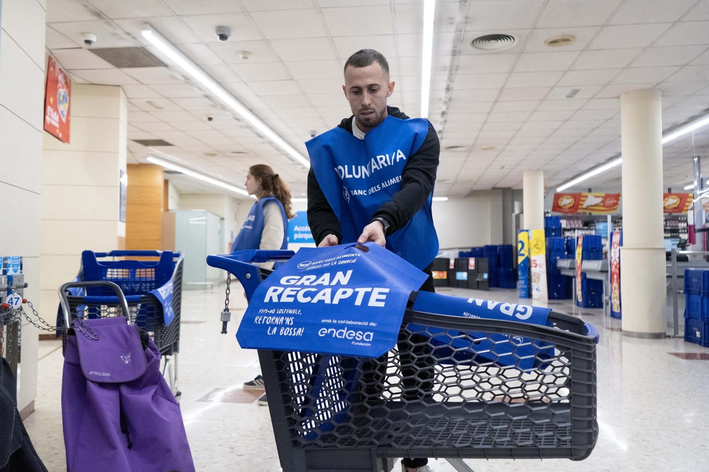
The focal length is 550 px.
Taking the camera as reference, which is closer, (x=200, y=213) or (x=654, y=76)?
(x=654, y=76)

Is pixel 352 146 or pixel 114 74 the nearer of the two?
pixel 352 146

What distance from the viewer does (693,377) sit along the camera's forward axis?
13.1 feet

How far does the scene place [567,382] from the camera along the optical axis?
914mm

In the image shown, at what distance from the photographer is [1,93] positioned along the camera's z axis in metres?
2.65

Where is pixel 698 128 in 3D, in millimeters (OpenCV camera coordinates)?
(5775, -1803, 9188)

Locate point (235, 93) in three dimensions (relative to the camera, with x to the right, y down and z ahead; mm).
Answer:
(-1641, -1966, 7531)

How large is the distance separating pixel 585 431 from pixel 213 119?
8702mm

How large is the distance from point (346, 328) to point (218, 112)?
8.15 m

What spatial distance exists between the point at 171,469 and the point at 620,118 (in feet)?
28.8

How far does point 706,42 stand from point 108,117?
280 inches

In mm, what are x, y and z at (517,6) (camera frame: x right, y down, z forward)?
(1473, -2072, 4938)

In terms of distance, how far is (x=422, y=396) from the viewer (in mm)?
963

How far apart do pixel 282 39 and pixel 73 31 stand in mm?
2097

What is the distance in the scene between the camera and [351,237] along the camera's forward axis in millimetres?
1404

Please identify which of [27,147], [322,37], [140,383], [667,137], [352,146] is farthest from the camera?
[667,137]

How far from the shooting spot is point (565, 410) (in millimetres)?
925

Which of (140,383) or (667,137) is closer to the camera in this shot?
(140,383)

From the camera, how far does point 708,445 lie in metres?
2.47

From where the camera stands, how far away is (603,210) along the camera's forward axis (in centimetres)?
1363

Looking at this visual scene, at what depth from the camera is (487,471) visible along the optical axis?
7.04 ft

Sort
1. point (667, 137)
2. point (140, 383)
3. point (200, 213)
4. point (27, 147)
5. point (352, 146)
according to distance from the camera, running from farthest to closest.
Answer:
point (200, 213) → point (667, 137) → point (27, 147) → point (140, 383) → point (352, 146)

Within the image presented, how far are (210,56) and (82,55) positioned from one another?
1441 millimetres
